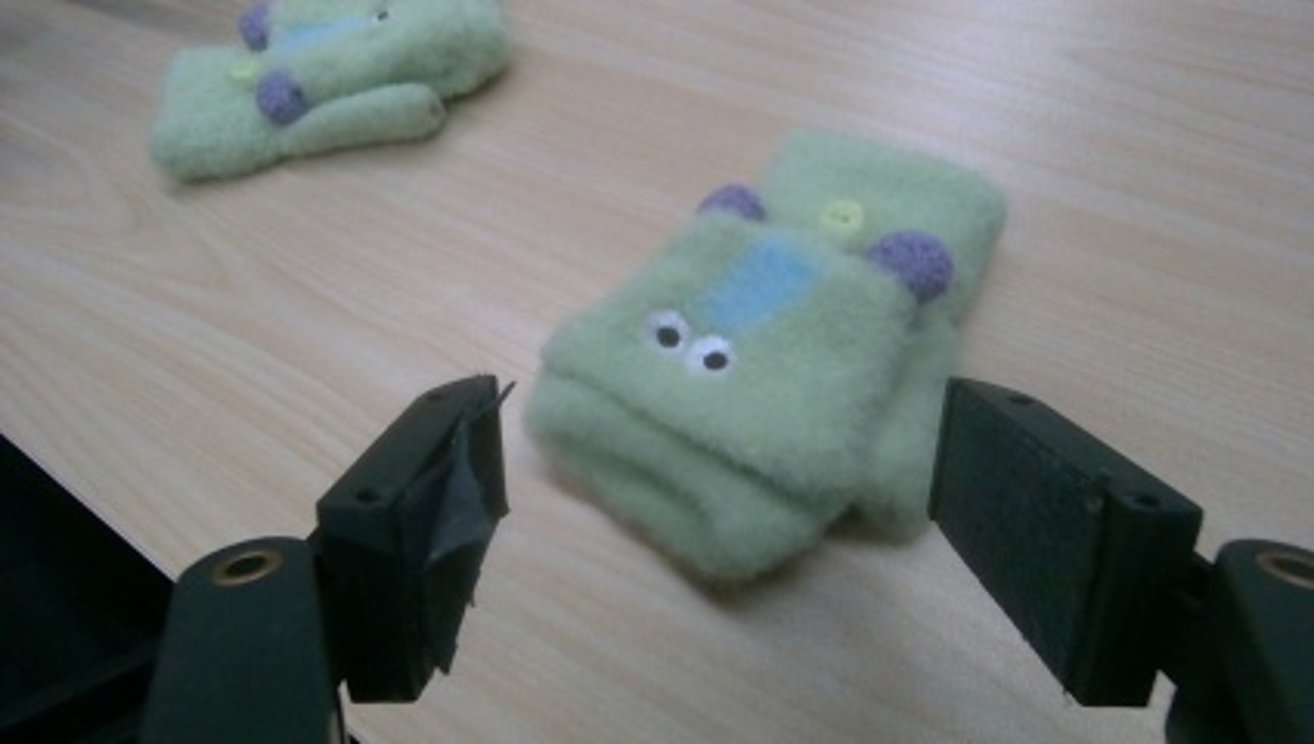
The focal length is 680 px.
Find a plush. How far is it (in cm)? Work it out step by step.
Position in the image: (345, 69)
Edges: (163, 106), (503, 36)
Size in pixels = sqrt((503 - 163)**2 + (106 - 36)**2) = 347 px
True size ~ 11.1 cm
Distance from the camera = focal length * true size / size in pixels = 680 * 11.1 / 347 = 21.8 cm
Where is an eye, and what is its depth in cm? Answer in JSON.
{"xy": [667, 330], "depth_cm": 13.8}
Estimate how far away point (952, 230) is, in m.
0.15
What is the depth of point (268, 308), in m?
0.18
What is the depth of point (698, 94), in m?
0.21
